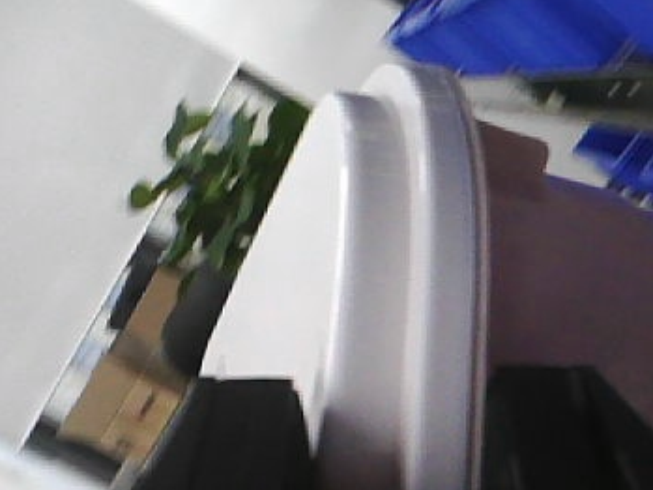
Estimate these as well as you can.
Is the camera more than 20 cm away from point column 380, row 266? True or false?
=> false
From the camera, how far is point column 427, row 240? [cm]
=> I'd estimate 11.8 cm.
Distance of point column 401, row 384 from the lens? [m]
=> I'd estimate 0.111 m.
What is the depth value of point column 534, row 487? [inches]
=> 3.5 in or so.
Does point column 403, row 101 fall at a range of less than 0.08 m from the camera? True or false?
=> false
